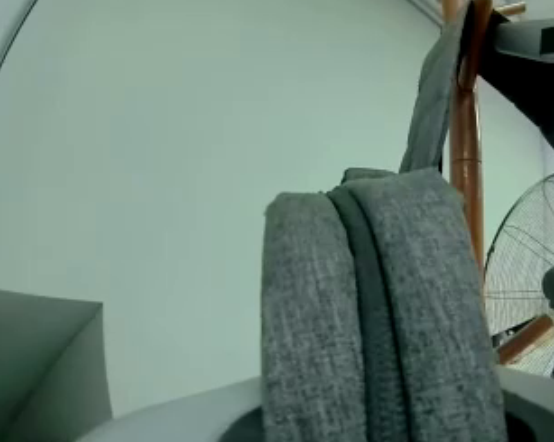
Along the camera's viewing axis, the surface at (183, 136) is 79 cm out.
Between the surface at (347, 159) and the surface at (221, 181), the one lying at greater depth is the surface at (347, 159).
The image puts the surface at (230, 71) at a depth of 84 cm.
